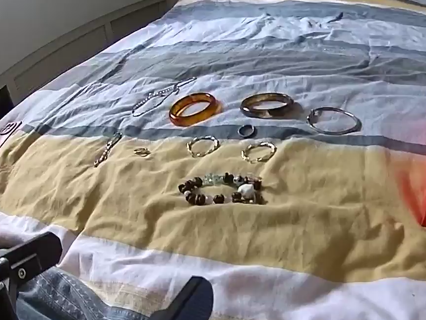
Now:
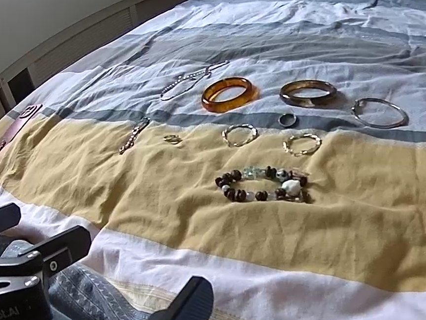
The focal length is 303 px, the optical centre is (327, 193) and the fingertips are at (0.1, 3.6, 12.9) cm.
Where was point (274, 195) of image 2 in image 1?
[231, 198]
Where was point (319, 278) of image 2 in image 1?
[270, 271]
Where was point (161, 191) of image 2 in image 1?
[131, 198]
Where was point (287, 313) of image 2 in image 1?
[240, 302]
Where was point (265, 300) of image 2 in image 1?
[220, 290]
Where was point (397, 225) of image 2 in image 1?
[343, 221]
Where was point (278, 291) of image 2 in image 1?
[231, 283]
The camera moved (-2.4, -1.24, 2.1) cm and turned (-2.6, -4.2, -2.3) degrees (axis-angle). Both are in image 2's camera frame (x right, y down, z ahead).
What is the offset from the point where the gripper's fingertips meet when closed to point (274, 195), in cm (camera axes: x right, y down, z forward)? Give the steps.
Match in image 1: (231, 198)
Lens distortion: too large to triangulate
Depth ≈ 26.0 cm
Right of the camera = (x − centre x) × depth ÷ focal length = (274 − 327) × 26.0 ÷ 303 = -4.5 cm
Down from the camera = (y − centre y) × depth ÷ focal length = (195 − 193) × 26.0 ÷ 303 = 0.2 cm
From the fingertips = (right, down, depth) − fingertips = (-4.5, 0.2, 26.0) − (0.1, 3.6, 12.9) = (-4.6, -3.4, 13.1) cm
Would the fingertips close on that exact spot? no
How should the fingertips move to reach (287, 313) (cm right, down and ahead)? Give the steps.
Match in image 1: (240, 302)
Lens distortion: large, but it has little effect on this depth
Without the rotation = (240, 302) rotated by (2.6, 4.2, 2.3) degrees = (261, 282)
Shift in y = 282 − 313 = -31 px
Pixels from centre = 282 − 193 = 89 px
Depth = (focal length × move down − pixels from centre × move ahead) ÷ shift = (303 × (-1.24) − 89 × 2.1) ÷ (-31) = (-375.72 − 186.9) ÷ (-31) = -562.62 ÷ (-31) = 18.1 cm
Right of the camera ≈ -2.5 cm
Down from the camera ≈ 7.7 cm
From the fingertips = (right, down, depth) − fingertips = (-2.5, 7.7, 18.1) − (0.1, 3.6, 12.9) = (-2.6, 4.1, 5.2) cm
Would the fingertips close on that exact spot? no
